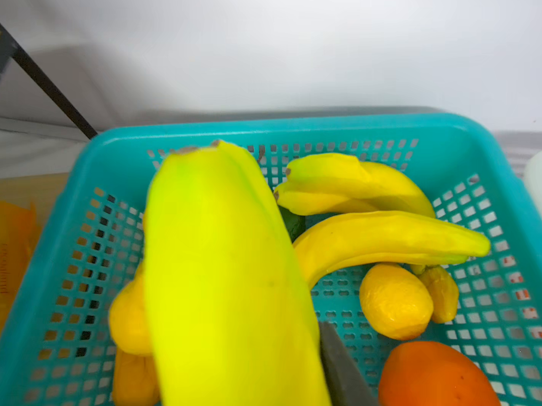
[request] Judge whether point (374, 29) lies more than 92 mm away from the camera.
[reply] Yep.
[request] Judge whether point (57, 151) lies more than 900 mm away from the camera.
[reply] Nope.
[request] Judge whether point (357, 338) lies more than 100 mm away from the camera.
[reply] Yep.
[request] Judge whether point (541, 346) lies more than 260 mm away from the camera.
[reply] Nope.
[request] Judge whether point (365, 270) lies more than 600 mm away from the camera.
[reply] Nope.
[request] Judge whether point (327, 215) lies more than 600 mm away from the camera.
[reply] Nope.
